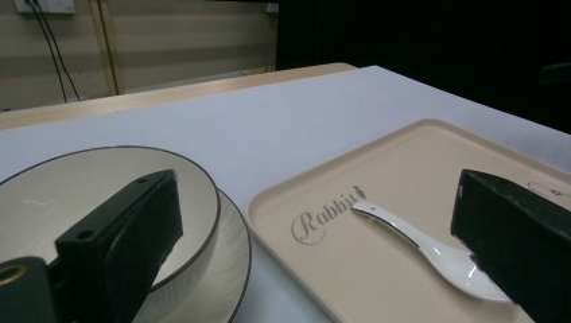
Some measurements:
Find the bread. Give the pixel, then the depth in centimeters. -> not found
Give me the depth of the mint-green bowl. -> not in this picture
